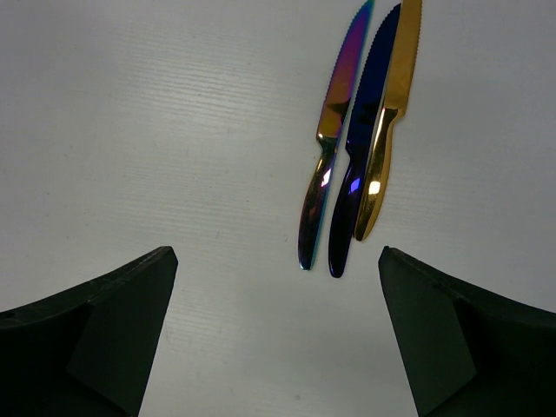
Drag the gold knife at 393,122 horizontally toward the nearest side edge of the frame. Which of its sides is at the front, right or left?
Right
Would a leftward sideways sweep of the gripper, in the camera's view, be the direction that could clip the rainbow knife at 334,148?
No
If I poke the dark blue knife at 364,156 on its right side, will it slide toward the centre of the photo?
Yes
